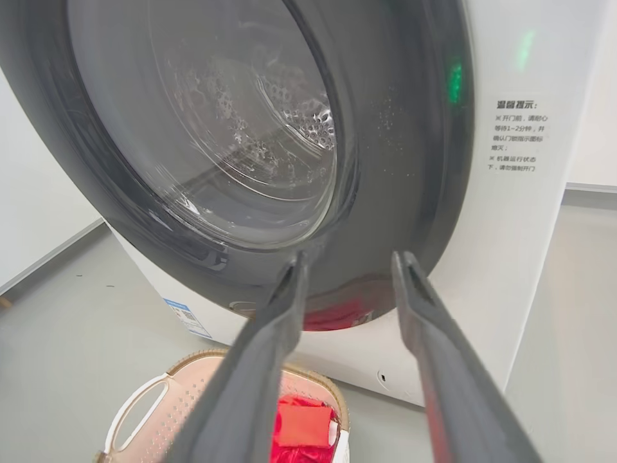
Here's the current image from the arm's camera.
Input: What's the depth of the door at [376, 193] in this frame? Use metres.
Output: 0.194 metres
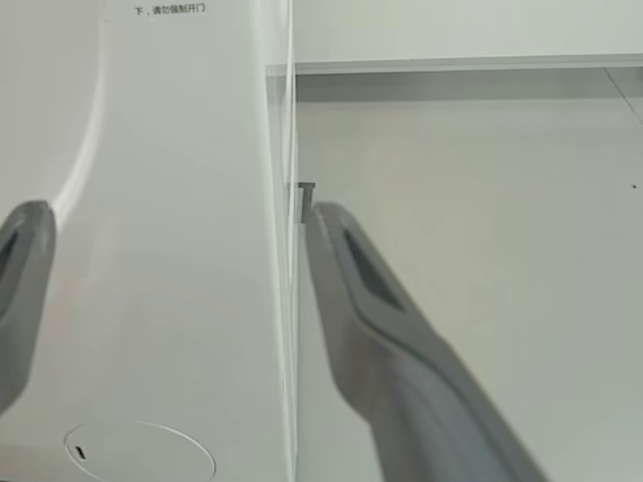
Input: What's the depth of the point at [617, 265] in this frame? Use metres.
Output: 0.718 metres
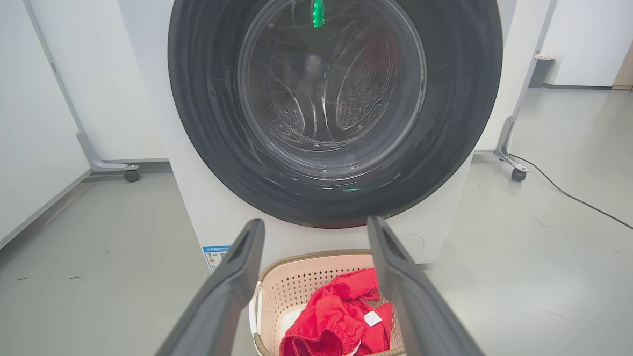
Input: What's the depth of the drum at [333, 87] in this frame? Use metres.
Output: 0.460 metres
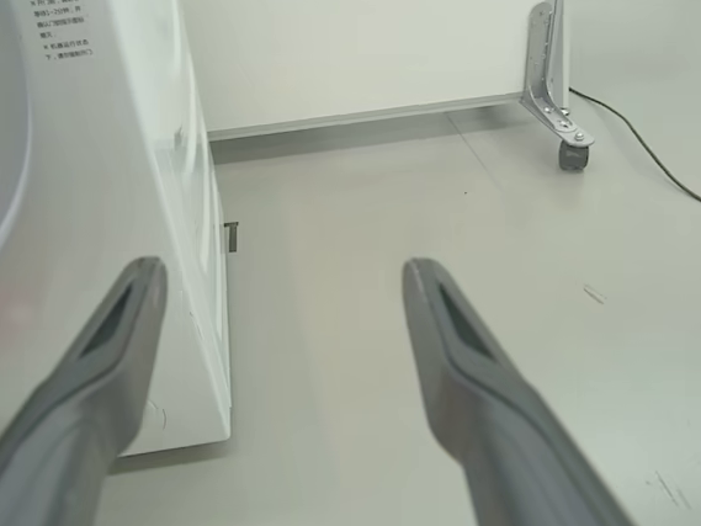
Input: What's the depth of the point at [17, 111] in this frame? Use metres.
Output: 0.343 metres
